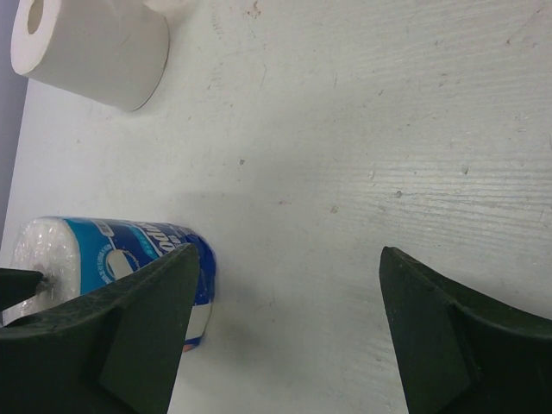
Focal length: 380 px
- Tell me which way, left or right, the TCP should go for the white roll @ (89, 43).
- Left.
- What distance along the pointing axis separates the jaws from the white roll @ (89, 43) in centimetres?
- 23.2 centimetres.
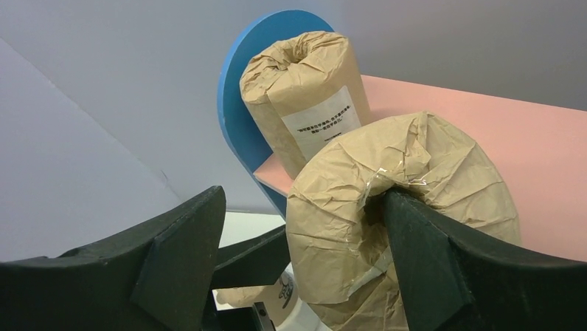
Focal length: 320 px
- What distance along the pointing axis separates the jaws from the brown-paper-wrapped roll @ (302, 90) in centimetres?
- 11.4 centimetres.
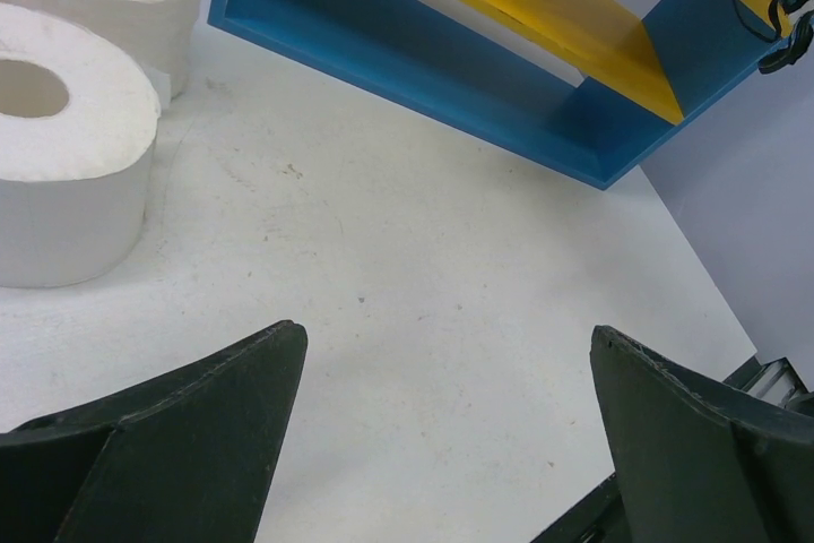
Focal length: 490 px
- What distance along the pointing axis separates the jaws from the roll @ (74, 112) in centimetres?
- 12.7 centimetres.
